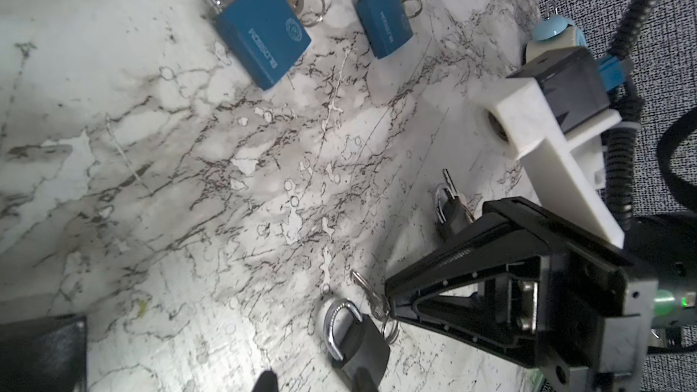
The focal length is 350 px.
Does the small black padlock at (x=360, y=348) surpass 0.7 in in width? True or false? True.
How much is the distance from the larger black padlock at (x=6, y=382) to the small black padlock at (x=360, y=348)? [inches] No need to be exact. Roughly 6 in.
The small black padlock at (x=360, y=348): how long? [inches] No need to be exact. Roughly 2 in.
